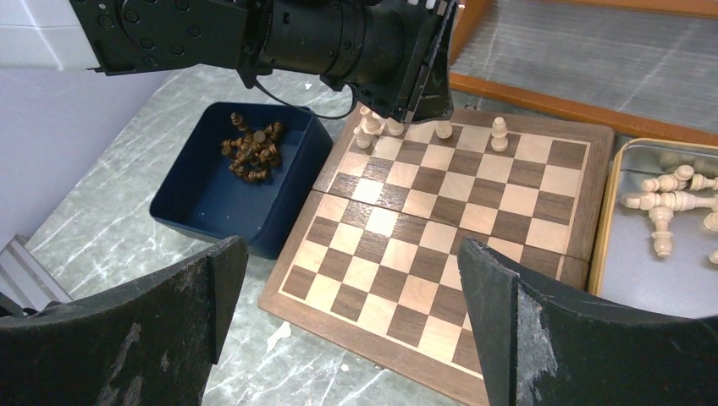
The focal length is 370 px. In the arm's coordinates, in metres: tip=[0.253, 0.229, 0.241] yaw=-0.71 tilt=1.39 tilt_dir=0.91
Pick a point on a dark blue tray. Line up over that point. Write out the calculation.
Dark blue tray: pixel (212, 206)
Where the gripper would land: (431, 334)
Gap right in the picture: about -0.289 m
Gap up in the picture: about 0.186 m
Picture right, in the arm's axes = (cos(yaw), sin(yaw)) = (cos(-0.71), sin(-0.71)) = (0.758, -0.652)
Picture up, in the arm's axes = (-sin(yaw), cos(yaw)) = (0.652, 0.758)
Move = gap right * picture right + gap up * picture up = -0.289 * (0.758, -0.652) + 0.186 * (0.652, 0.758) = (-0.098, 0.329) m
Target = tip + move = (0.253, 0.229) + (-0.098, 0.329) = (0.155, 0.558) m
Length of the move = sqrt((-0.098)^2 + 0.329^2) = 0.343 m
Already lined up (within 0.02 m)? 0.343 >= 0.02, so no
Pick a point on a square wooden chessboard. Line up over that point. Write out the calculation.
Square wooden chessboard: pixel (417, 192)
Where the gripper would land: (431, 334)
Gap right in the picture: about -0.002 m
Gap up in the picture: about 0.143 m
Picture right, in the arm's axes = (cos(yaw), sin(yaw)) = (cos(-0.71), sin(-0.71)) = (0.758, -0.652)
Picture up, in the arm's axes = (-sin(yaw), cos(yaw)) = (0.652, 0.758)
Move = gap right * picture right + gap up * picture up = -0.002 * (0.758, -0.652) + 0.143 * (0.652, 0.758) = (0.092, 0.110) m
Target = tip + move = (0.253, 0.229) + (0.092, 0.110) = (0.345, 0.339) m
Length of the move = sqrt(0.092^2 + 0.110^2) = 0.143 m
Already lined up (within 0.02 m)? 0.143 >= 0.02, so no
